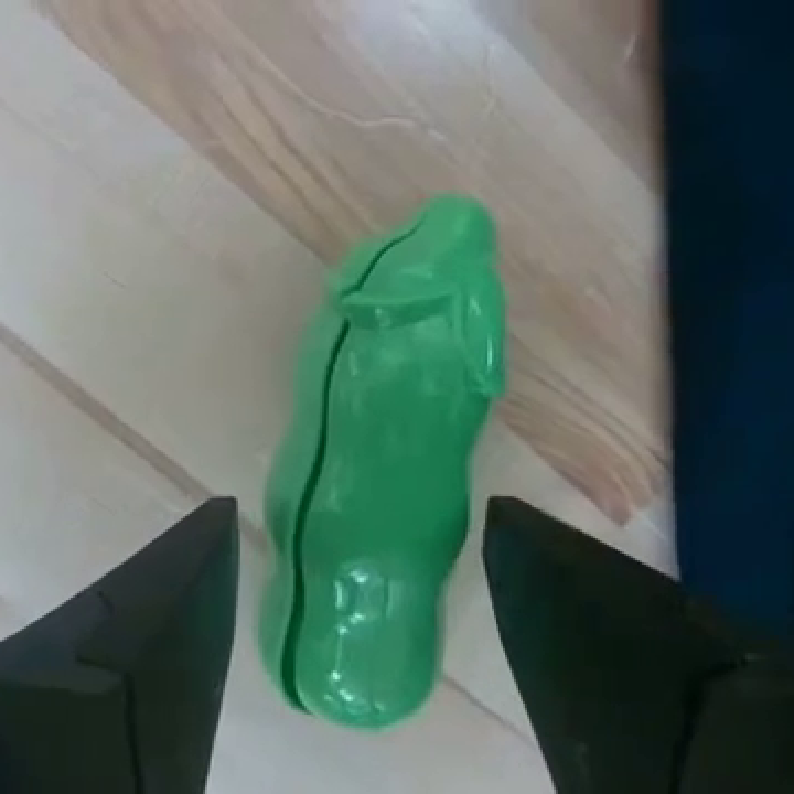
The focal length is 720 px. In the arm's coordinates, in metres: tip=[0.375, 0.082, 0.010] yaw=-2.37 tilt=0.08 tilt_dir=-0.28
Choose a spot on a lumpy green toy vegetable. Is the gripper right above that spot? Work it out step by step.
Lumpy green toy vegetable: pixel (398, 387)
Going straight down, the gripper lands at: (366, 524)
Offset right in the picture ≈ 0.003 m
Offset up in the picture ≈ 0.023 m
Picture right, in the arm's axes = (cos(yaw), sin(yaw)) = (cos(-2.37), sin(-2.37)) = (-0.717, -0.697)
Picture up, in the arm's axes = (-sin(yaw), cos(yaw)) = (0.697, -0.717)
Move = offset right × picture right + offset up × picture up = 0.003 × (-0.717, -0.697) + 0.023 × (0.697, -0.717) = (0.014, -0.019) m
Target = tip + move = (0.375, 0.082) + (0.014, -0.019) = (0.389, 0.063) m
Distance to move = √(0.014² + (-0.019)²) = 0.024 m
Lined up (within 0.02 m)? 0.024 ≥ 0.02, so no
